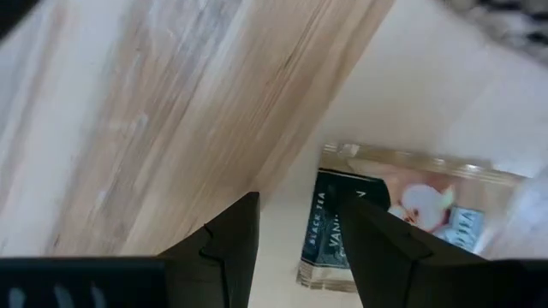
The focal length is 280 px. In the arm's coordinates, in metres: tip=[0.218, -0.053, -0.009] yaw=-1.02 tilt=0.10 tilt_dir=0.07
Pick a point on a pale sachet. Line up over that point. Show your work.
Pale sachet: at (411, 187)
Going straight down, the gripper lands at: (297, 192)
Error right in the image ~ 0.048 m
Error up in the image ~ 0.003 m
Image right, in the arm's axes = (cos(yaw), sin(yaw)) = (cos(-1.02), sin(-1.02)) = (0.523, -0.852)
Image up, in the arm's axes = (-sin(yaw), cos(yaw)) = (0.852, 0.523)
Move = error right * image right + error up * image up = 0.048 * (0.523, -0.852) + 0.003 * (0.852, 0.523) = (0.028, -0.039) m
Target = tip + move = (0.218, -0.053) + (0.028, -0.039) = (0.246, -0.092) m
Distance to move = sqrt(0.028**2 + (-0.039)**2) = 0.048 m
Already lined up (within 0.02 m)? 0.048 >= 0.02, so no
